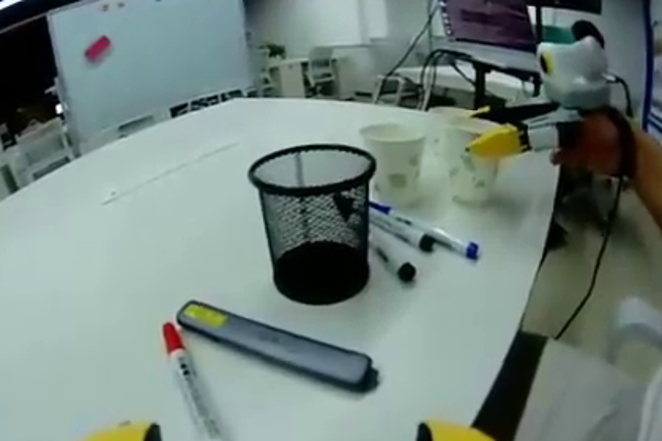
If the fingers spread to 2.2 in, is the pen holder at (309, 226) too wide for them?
Yes.

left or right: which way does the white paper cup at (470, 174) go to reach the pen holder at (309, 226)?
left

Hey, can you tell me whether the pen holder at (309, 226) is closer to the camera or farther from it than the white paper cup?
closer

